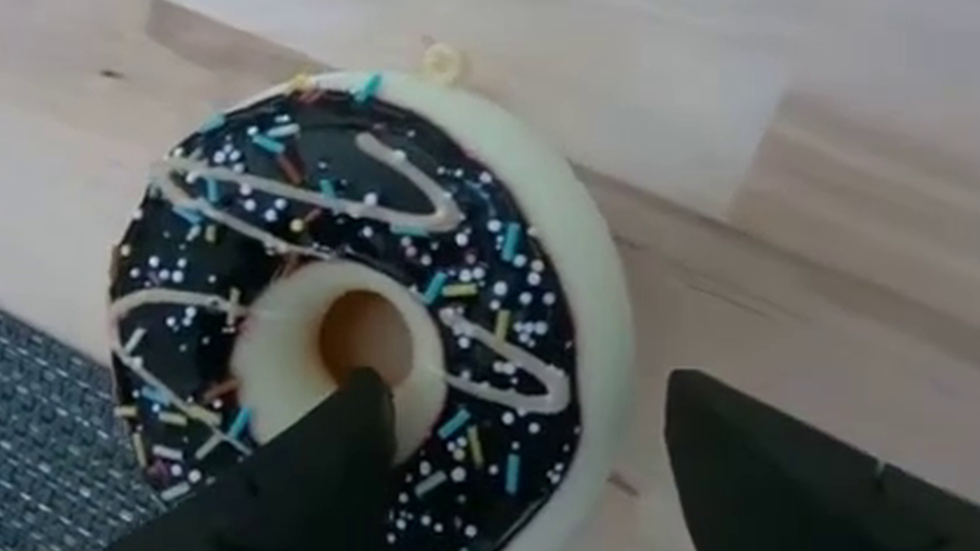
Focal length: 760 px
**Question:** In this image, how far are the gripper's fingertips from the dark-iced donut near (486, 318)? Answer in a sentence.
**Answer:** The separation between the fingertips and the dark-iced donut near (486, 318) measures 15 mm.

